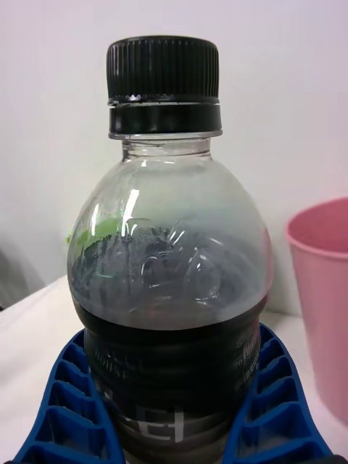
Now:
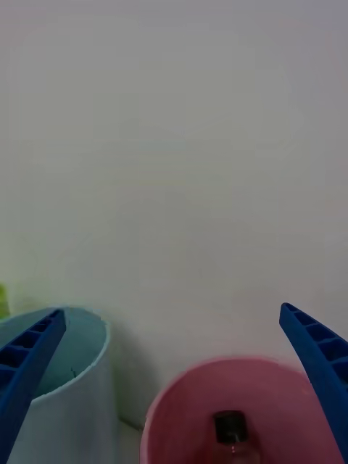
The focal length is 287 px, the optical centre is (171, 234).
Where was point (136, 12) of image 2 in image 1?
out of view
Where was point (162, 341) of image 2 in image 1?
[273, 223]
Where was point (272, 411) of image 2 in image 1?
out of view
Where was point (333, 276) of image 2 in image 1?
out of view
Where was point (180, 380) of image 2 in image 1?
[298, 219]
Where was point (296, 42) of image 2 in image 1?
out of view
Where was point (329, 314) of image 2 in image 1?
out of view
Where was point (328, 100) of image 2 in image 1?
out of view
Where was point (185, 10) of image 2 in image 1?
out of view
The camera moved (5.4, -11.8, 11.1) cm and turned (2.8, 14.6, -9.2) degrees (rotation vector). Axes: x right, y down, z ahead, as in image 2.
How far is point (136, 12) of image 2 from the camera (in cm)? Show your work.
In image 1: out of view, so can't triangulate
Depth ≈ 27.7 cm
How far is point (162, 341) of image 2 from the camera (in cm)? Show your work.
In image 1: (273, 223)
Lens distortion: small
Without the rotation = (273, 223) rotated by (-2.8, -14.6, 9.2) degrees = (196, 247)
Disparity in y = 247 - 341 = -94 px
Pixels from centre = 247 - 234 = 13 px
Depth = (focal length × move down - pixels from centre × move ahead) / disparity = (287 × (-11.8) - 13 × 11.1) / (-94) = (-3386.6 - 144.3) / (-94) = -3530.9 / (-94) = 37.6 cm
